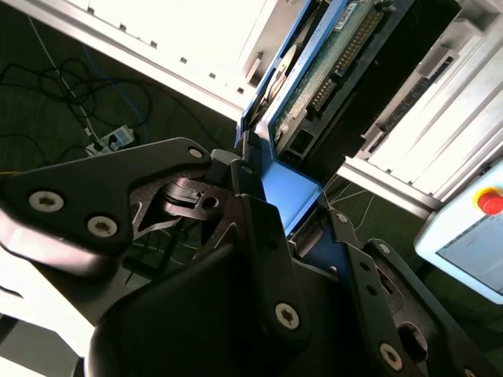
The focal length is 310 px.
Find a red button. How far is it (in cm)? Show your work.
Position in the image: (490, 202)
Endpoints: (490, 192), (490, 214)
Span in pixels = 214 - 192 = 22 px
True span: about 3.0 cm
Distance from the camera = focal length * true span / span in pixels = 310 * 3.0 / 22 = 42.3 cm
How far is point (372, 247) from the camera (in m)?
0.121
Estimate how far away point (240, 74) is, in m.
0.386
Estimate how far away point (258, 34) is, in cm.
36.3
